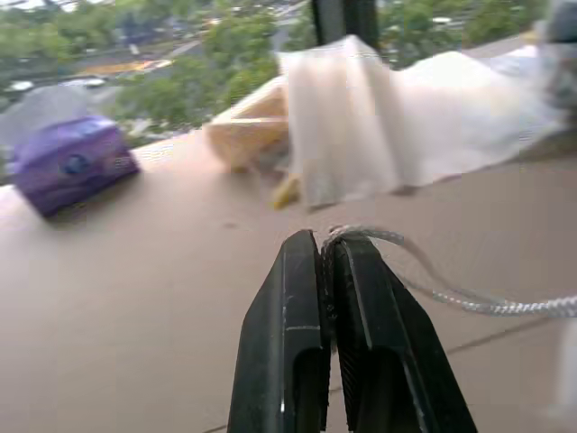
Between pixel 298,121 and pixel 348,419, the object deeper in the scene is pixel 298,121.
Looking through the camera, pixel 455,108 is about 31.3cm away.
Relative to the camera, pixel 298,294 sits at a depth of 6.8cm.
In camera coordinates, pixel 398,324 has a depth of 6.4cm.
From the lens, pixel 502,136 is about 29.5cm away.
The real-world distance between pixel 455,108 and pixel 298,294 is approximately 30.7cm.
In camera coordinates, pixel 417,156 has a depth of 28.8cm.
